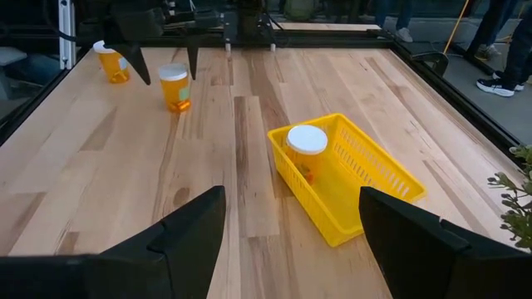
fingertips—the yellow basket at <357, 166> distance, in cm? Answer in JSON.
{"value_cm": 26.2}

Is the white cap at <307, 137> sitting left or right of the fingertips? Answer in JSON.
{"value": "right"}

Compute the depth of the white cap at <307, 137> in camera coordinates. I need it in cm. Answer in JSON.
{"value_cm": 30.4}

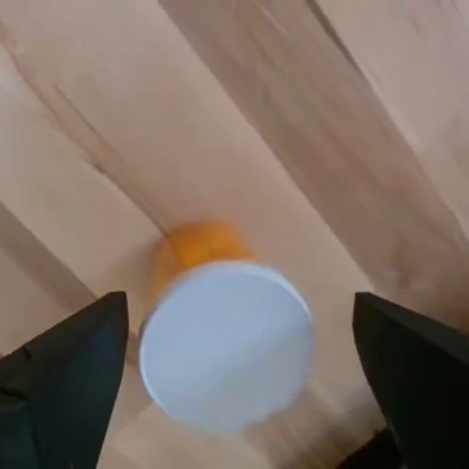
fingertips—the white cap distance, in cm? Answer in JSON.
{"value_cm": 1.2}

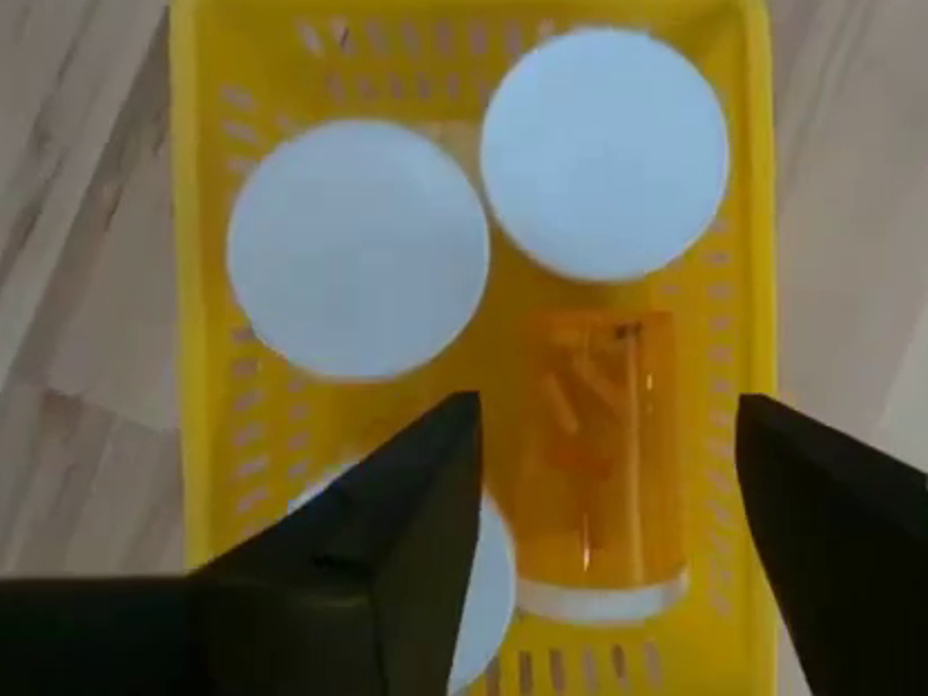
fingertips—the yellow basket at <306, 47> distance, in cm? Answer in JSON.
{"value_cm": 10.0}

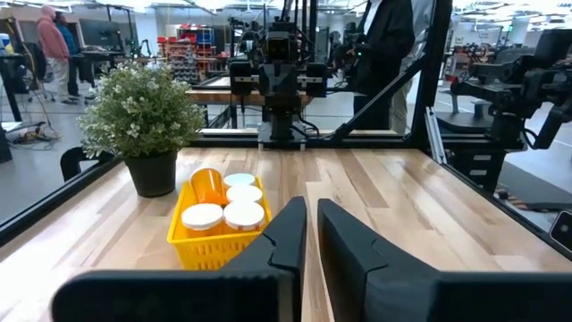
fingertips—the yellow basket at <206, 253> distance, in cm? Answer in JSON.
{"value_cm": 23.7}

